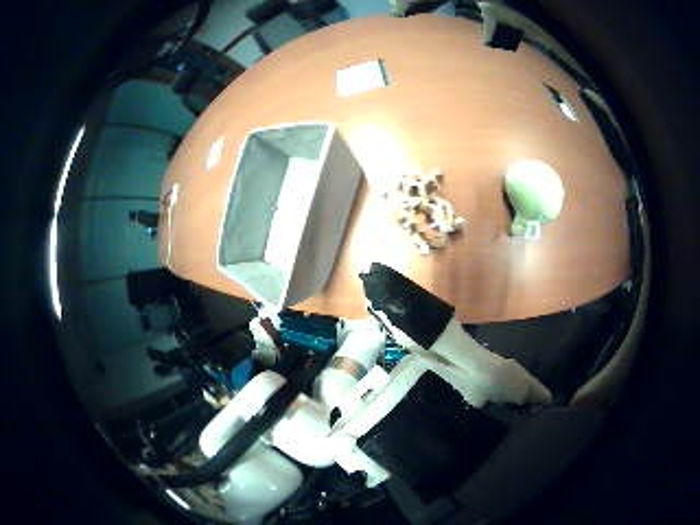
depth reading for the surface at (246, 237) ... 392 mm.
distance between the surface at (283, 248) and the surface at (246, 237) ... 108 mm.
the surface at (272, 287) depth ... 337 mm.
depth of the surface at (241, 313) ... 1881 mm.
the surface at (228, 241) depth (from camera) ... 348 mm.
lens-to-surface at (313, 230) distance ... 271 mm.
